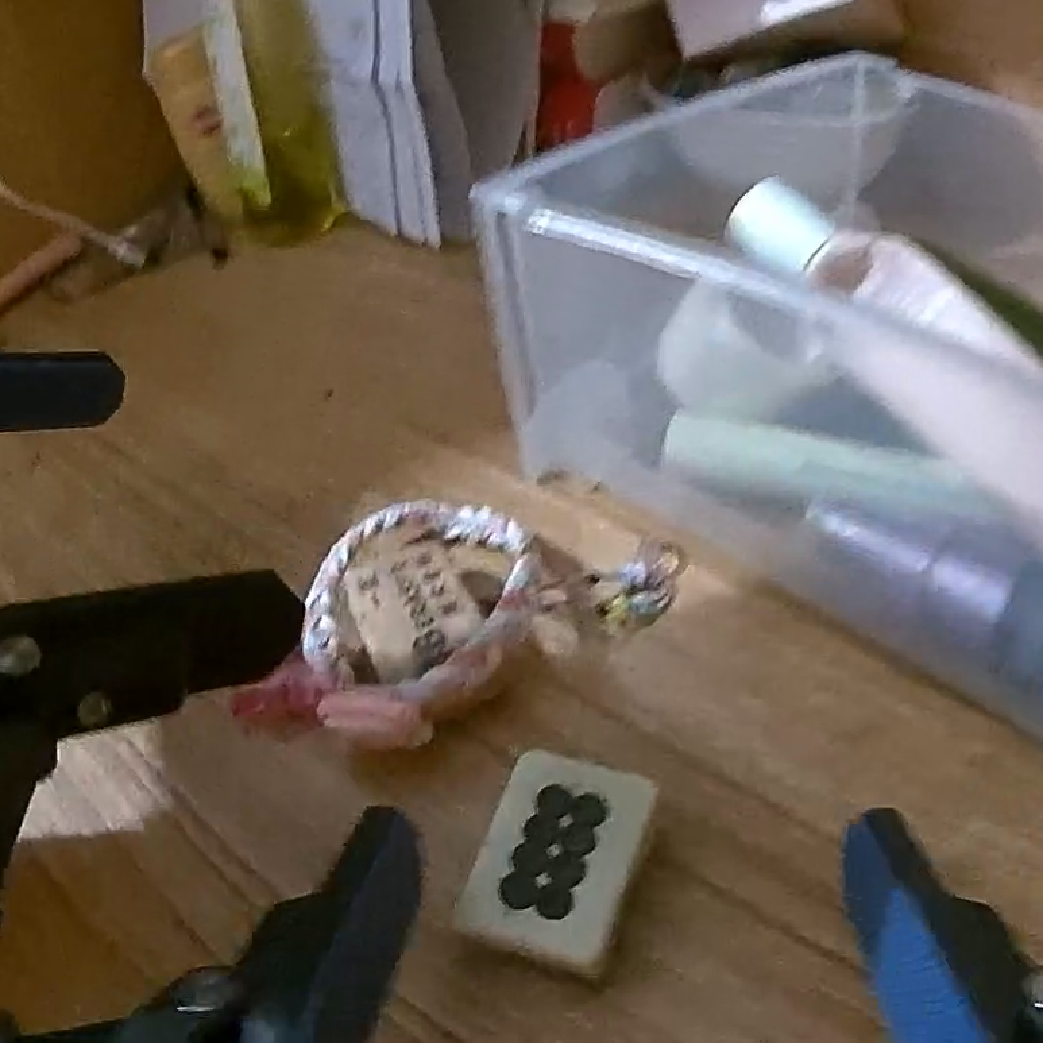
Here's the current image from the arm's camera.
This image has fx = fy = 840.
the white mahjong tile physical width	0.025 m
depth to the white mahjong tile	0.125 m
